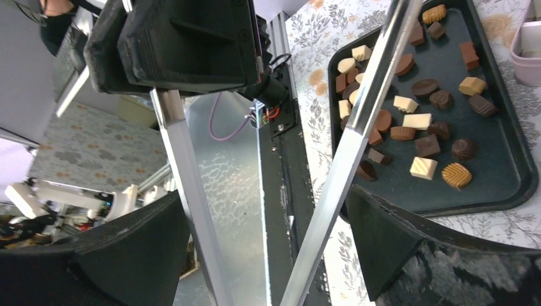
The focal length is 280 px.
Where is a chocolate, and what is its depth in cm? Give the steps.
Location: (464, 149)
Edge pixels: (465, 139), (465, 160)
Size in the image = 160 - 139 = 21 px
Physical size: about 2.6 cm
Depth = focal length * physical size / size in the image = 280 * 2.6 / 21 = 34.7 cm
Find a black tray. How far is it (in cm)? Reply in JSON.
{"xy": [502, 186], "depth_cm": 31.6}
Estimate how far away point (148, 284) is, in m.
0.092
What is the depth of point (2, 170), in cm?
231.8
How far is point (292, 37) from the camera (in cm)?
71.1
